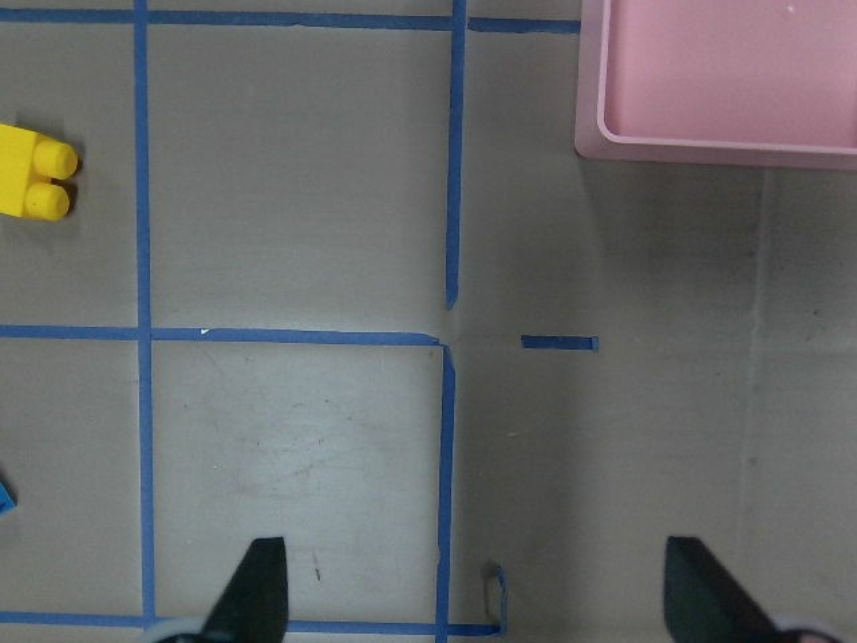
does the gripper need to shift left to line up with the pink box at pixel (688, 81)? no
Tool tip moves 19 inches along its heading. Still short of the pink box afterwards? no
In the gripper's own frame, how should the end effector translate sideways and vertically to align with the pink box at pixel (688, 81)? right: 7.0 inches, up: 8.0 inches
